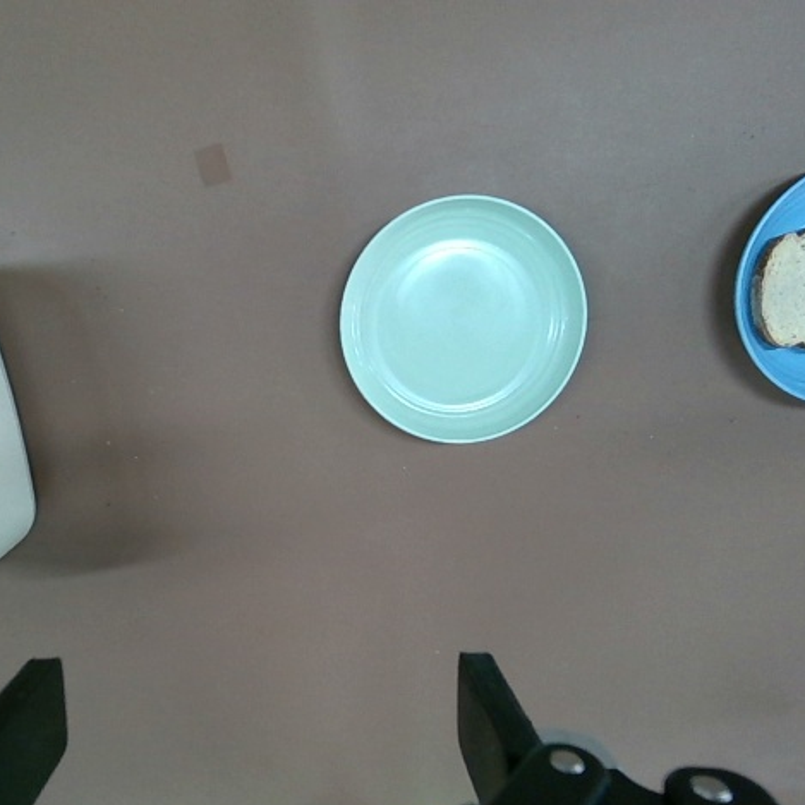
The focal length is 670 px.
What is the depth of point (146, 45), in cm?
52.0
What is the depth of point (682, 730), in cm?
62.9
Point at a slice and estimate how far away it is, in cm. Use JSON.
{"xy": [804, 273], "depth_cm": 52.8}
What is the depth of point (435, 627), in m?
0.613
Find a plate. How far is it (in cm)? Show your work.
Position in the image: (464, 309)
Edges: (340, 319), (586, 319)
Apparent size = 586 - 340 = 246 px
True size: about 19.9 cm
Distance = focal length * true size / apparent size = 670 * 19.9 / 246 = 54.2 cm
